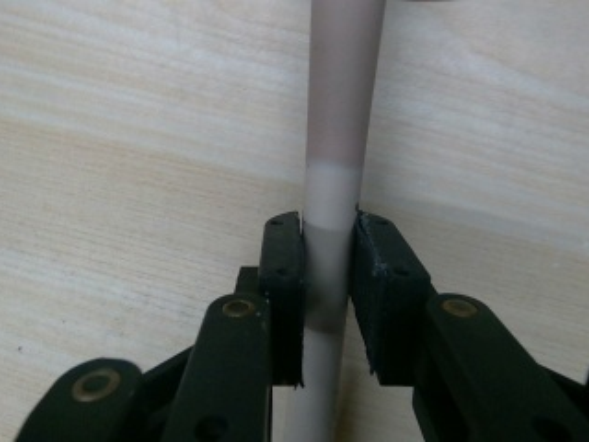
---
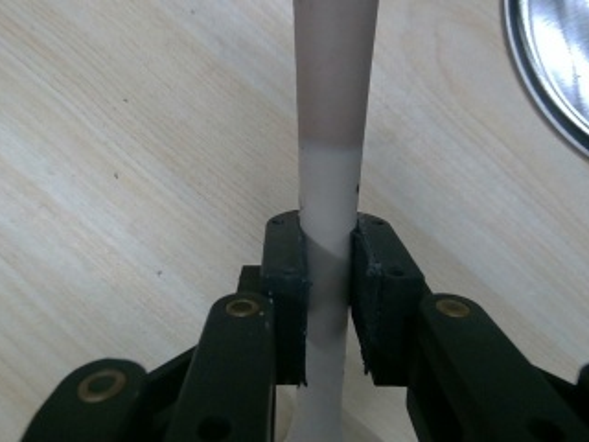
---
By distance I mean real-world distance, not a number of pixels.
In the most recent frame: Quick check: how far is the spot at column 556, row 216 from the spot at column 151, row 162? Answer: Around 16.2 cm
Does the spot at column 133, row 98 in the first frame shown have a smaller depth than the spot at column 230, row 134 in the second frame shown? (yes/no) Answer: Yes
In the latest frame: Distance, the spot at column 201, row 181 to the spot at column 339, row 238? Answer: Around 8.3 cm
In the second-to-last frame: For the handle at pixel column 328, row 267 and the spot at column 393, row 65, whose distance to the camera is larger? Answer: The spot at column 393, row 65
